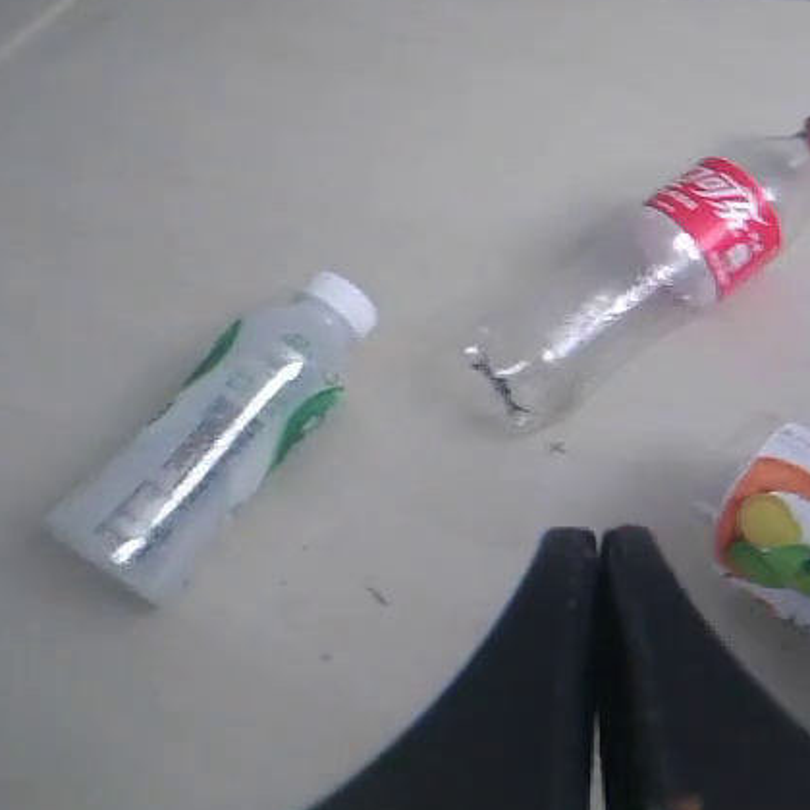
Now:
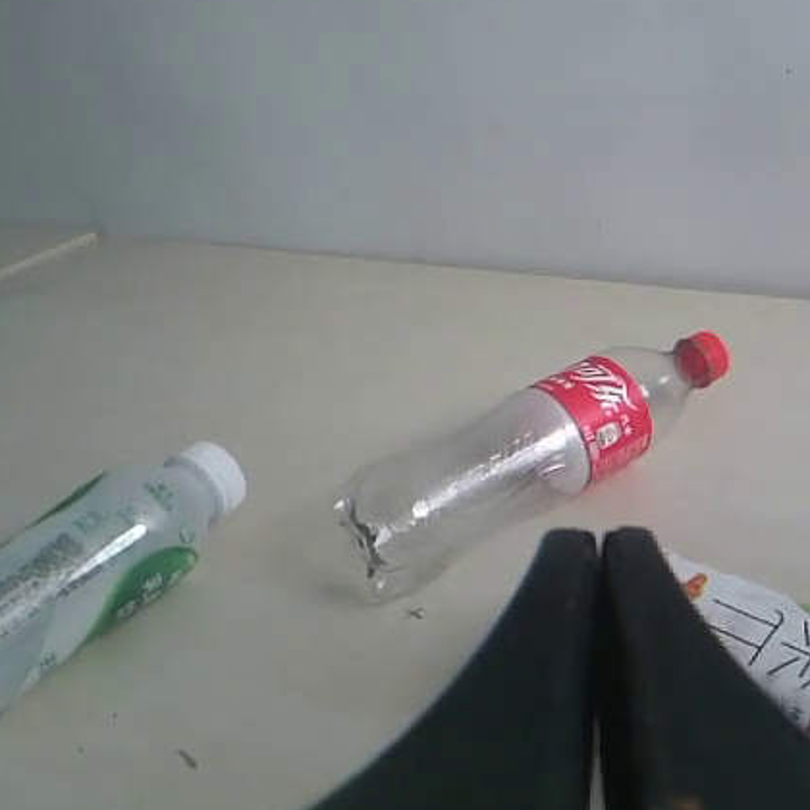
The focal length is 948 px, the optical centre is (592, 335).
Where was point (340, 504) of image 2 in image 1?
[470, 349]
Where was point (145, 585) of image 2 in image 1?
[303, 428]
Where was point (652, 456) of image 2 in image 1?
[788, 256]
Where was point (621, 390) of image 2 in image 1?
[749, 204]
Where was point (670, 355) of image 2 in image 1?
[798, 138]
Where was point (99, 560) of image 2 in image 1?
[257, 415]
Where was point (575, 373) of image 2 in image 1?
[696, 186]
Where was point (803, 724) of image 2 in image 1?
out of view
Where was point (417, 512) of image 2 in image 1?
[543, 357]
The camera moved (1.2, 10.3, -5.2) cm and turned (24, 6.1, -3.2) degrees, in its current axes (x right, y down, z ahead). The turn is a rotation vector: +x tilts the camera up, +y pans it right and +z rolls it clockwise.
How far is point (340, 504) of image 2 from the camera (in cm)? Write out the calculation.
In image 1: (470, 349)
Lens distortion: small
Corrected for the turn = (470, 349) rotated by (-24, -6.1, 3.2) degrees = (333, 768)
Shift in y = 768 - 504 = 264 px
Pixels from centre = 768 - 335 = 433 px
Depth = (focal length · move down - pixels from centre · move ahead) / shift = (948 · 10.3 - 433 · (-5.2)) / 264 = (9764.4 - (-2251.6)) / 264 = 12016 / 264 = 45.5 cm
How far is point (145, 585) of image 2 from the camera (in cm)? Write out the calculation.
In image 1: (303, 428)
Lens distortion: small
Corrected for the turn = (303, 428) rotated by (-24, -6.1, 3.2) degrees = (117, 864)
Shift in y = 864 - 585 = 279 px
Pixels from centre = 864 - 335 = 529 px
Depth = (focal length · move down - pixels from centre · move ahead) / shift = (948 · 10.3 - 529 · (-5.2)) / 279 = (9764.4 - (-2750.8)) / 279 = 12515.2 / 279 = 44.9 cm
